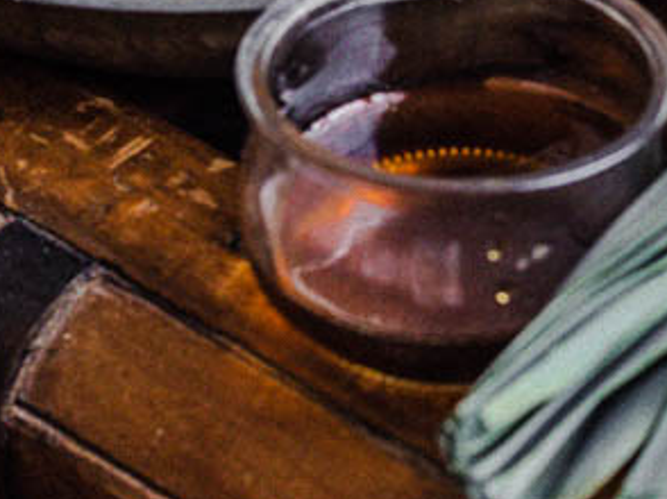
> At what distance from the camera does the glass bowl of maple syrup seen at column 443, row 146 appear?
32.2 inches
